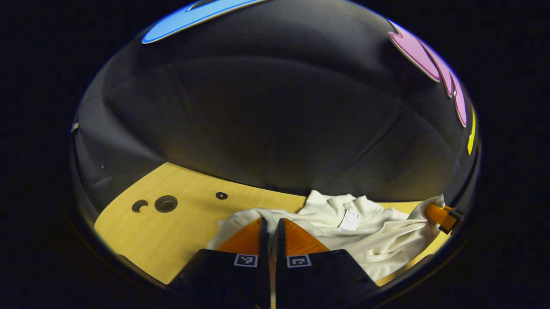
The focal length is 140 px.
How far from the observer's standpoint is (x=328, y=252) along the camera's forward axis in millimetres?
63

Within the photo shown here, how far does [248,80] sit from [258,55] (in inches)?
1.53

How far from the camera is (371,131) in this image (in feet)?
0.507

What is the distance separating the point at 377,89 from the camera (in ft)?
0.374

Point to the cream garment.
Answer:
(378, 240)

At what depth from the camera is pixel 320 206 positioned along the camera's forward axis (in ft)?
0.825

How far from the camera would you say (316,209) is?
24.0 centimetres

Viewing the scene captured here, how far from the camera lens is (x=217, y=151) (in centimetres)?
23.1

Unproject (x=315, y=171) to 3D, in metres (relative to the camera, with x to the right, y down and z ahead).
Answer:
(0.071, 0.028, 0.227)

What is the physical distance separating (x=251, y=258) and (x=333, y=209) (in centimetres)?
23.2

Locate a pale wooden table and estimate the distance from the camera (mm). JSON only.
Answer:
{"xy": [180, 223], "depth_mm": 167}

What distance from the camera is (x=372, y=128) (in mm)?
151

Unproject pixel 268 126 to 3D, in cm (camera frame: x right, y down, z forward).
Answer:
(-0.8, -4.7, 18.0)

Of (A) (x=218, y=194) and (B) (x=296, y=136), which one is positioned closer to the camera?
(B) (x=296, y=136)

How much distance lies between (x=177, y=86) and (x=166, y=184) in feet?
0.791

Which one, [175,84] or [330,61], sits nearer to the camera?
[330,61]

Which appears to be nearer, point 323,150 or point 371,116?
point 371,116

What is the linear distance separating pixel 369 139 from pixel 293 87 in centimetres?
13.4

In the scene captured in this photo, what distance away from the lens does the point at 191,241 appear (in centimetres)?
14.1
